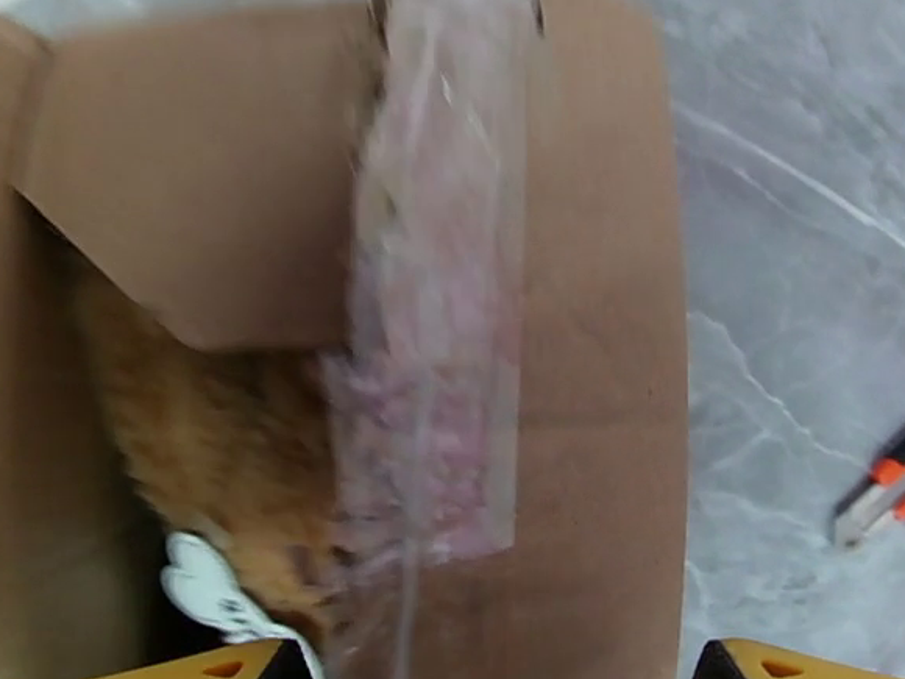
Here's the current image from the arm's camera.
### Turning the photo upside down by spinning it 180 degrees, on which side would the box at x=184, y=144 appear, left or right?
Right.

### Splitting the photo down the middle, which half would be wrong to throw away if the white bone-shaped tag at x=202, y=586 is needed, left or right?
Left.

